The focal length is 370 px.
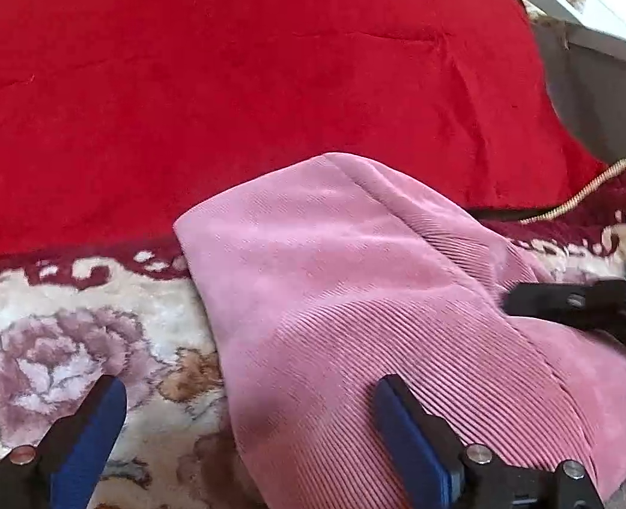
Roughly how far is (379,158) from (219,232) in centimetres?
27.5

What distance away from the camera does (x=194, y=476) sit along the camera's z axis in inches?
6.36

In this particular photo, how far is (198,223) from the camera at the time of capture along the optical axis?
0.823 ft

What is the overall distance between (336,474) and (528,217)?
53.8 centimetres

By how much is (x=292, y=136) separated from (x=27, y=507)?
427 mm

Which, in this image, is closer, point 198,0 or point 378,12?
point 198,0

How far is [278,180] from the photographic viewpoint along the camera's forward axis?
0.789 feet

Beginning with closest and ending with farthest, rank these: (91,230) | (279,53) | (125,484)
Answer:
1. (125,484)
2. (91,230)
3. (279,53)

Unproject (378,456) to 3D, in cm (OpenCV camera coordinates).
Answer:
(2.3, 6.2, 10.1)

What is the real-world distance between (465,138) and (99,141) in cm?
47.8

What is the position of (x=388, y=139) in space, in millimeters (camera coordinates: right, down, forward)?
(99, -146, 449)

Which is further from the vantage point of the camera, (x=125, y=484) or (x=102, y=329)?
(x=102, y=329)

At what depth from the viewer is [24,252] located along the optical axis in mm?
317

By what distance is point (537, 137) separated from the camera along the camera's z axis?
0.535m

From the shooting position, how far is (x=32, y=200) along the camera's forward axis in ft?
1.103

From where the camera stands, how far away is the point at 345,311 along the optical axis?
0.499 ft

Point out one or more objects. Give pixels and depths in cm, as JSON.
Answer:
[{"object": "pink corduroy garment", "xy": [369, 299], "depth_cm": 15.4}, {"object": "floral blanket", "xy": [39, 360], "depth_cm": 19.6}, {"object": "red cushion", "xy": [189, 77], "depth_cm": 39.6}]

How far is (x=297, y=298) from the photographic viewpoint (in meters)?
0.170
